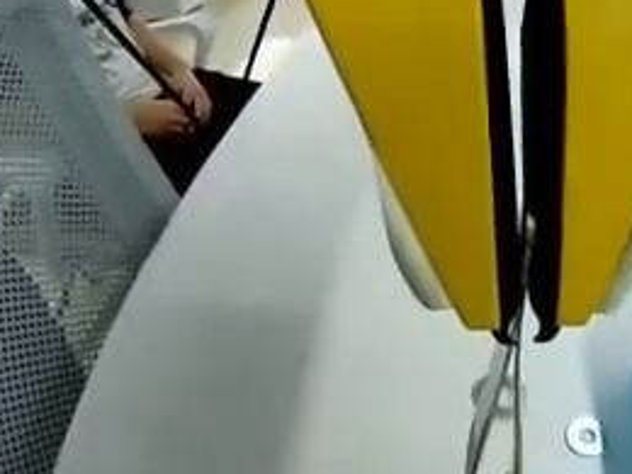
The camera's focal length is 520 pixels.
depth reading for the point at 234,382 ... 19 cm
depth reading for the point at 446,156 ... 5 cm
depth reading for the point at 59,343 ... 24 cm
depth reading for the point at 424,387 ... 18 cm
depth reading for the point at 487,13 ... 5 cm
